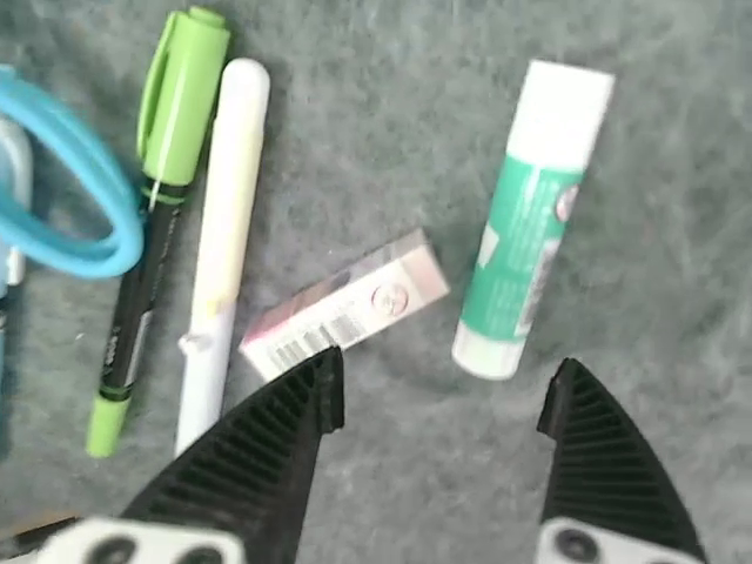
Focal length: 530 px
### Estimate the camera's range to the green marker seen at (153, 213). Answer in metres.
About 0.148 metres from the camera.

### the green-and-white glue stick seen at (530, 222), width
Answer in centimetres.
roughly 2.1 centimetres

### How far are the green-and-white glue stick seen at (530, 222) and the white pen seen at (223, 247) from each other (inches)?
3.3 inches or so.

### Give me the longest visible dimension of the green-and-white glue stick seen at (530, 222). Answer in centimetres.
About 8.7 centimetres, I think.

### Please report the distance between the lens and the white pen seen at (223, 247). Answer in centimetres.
The white pen seen at (223, 247) sits about 14.9 centimetres away.

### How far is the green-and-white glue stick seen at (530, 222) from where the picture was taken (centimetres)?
Roughly 14.1 centimetres from the viewpoint.

